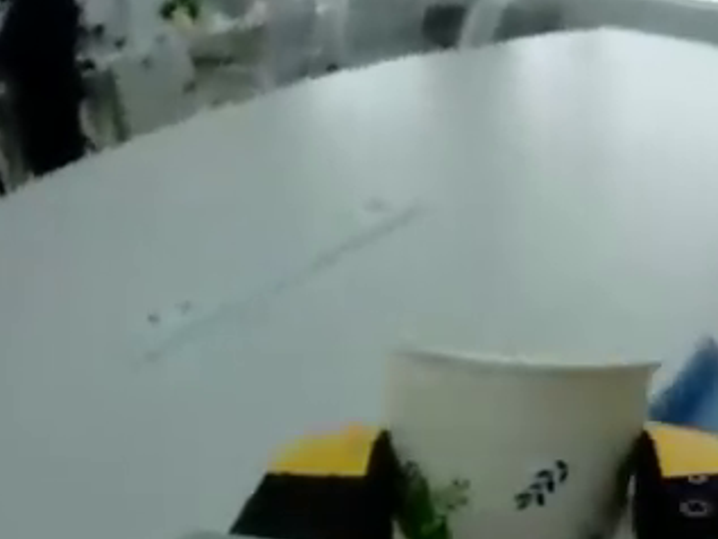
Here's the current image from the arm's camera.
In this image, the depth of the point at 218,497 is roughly 21.9 cm.
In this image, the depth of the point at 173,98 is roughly 266.2 cm.
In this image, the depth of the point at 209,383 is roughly 28.7 cm.
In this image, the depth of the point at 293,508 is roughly 8.2 cm.
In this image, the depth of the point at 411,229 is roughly 40.2 cm.
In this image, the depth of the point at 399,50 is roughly 230.2 cm.
